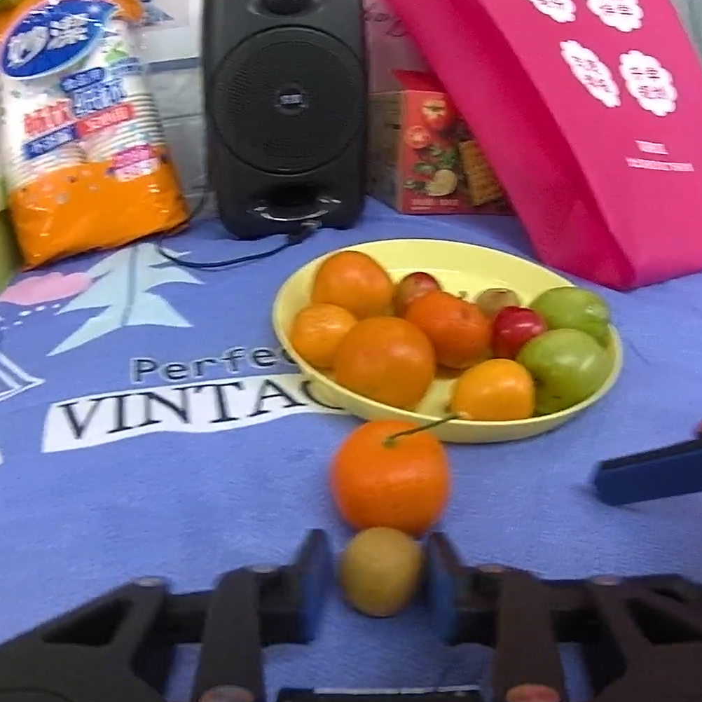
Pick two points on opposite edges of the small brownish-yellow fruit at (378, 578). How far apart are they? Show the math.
True size ≈ 2.6 cm
Opposite edges: (373, 616), (387, 527)
Apparent size = √((387 - 373)² + (616 - 527)²) = 90 px
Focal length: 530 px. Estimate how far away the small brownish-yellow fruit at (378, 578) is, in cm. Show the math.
Distance = focal length · true size / apparent size = 530 · 2.6 / 90 = 15.3 cm
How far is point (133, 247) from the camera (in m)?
0.37
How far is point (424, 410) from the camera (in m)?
0.23
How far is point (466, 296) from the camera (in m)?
0.32
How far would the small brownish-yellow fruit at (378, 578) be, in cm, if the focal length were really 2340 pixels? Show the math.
Distance = focal length · true size / apparent size = 2340 · 2.6 / 90 = 67.6 cm
